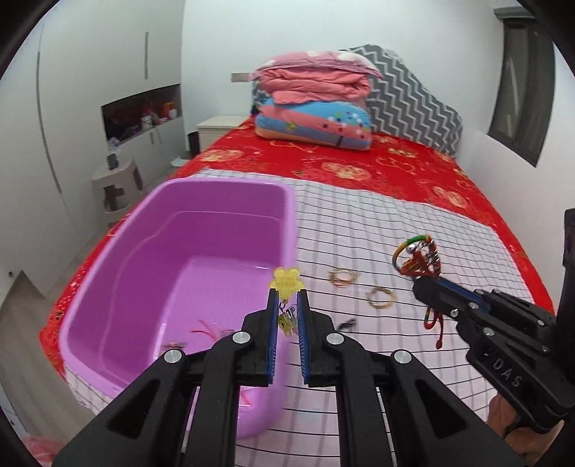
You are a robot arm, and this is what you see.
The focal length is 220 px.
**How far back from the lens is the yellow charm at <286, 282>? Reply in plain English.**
The distance between the lens and the yellow charm at <286, 282> is 128 mm.

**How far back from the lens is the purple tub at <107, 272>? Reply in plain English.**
The distance between the lens and the purple tub at <107, 272> is 220 mm.

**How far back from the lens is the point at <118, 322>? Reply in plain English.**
The distance between the lens and the point at <118, 322> is 230 mm.

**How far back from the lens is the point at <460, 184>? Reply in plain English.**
The distance between the lens and the point at <460, 184> is 1053 mm.

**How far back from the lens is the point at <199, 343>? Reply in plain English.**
The distance between the lens and the point at <199, 343> is 325 mm.

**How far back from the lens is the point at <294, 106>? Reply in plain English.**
The distance between the lens and the point at <294, 106> is 976 mm.

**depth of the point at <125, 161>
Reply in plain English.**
From the look of it, the point at <125, 161> is 1050 mm from the camera.

